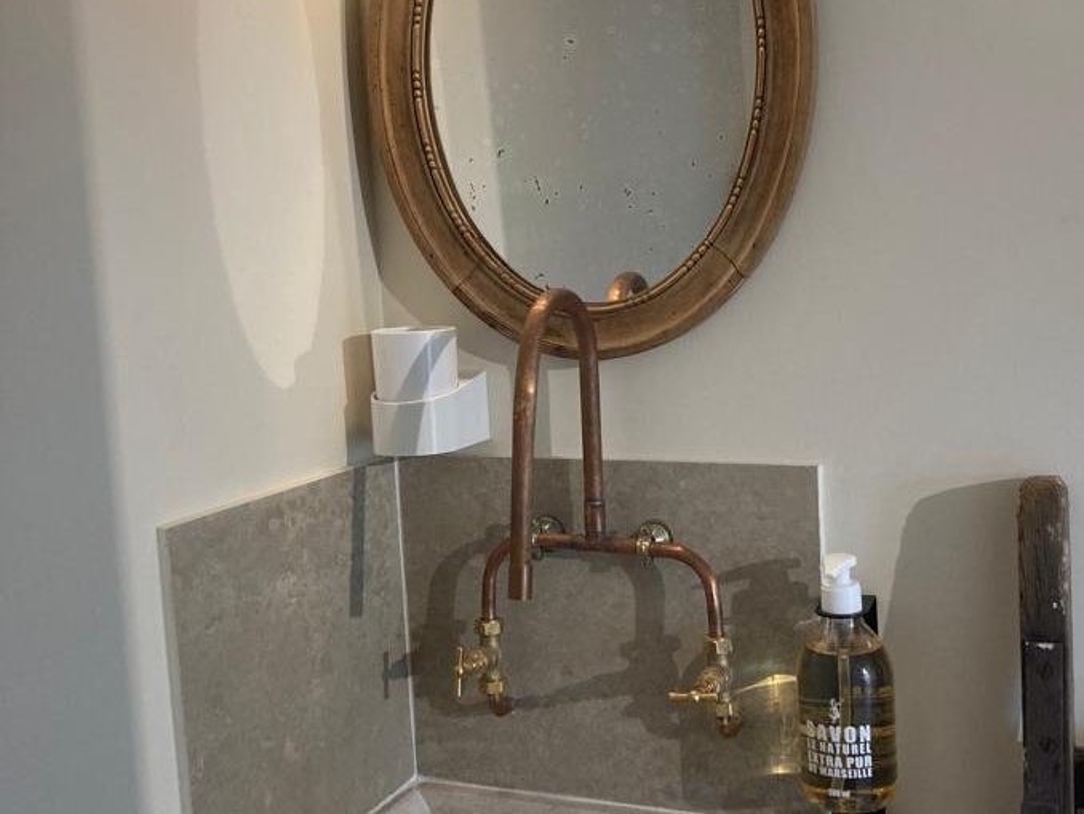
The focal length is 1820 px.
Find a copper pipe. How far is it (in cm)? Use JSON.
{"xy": [530, 422], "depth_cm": 136.3}
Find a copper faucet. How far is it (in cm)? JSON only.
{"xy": [593, 525], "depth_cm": 145.7}
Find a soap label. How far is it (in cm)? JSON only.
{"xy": [846, 726], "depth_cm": 135.9}
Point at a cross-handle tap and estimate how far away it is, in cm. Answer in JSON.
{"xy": [715, 688], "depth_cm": 141.5}
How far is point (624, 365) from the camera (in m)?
1.49
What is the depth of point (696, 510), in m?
1.47
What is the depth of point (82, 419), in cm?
127.0
